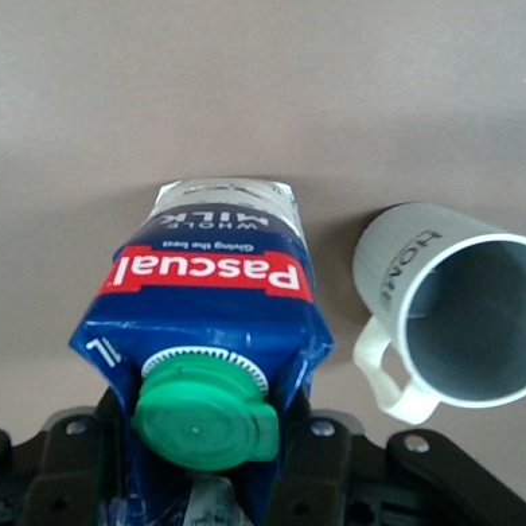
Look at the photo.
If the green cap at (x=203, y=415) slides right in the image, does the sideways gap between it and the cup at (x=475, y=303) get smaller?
yes

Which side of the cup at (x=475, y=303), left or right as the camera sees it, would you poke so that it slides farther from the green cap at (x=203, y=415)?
left

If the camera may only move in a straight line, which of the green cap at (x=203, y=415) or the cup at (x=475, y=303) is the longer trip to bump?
the cup

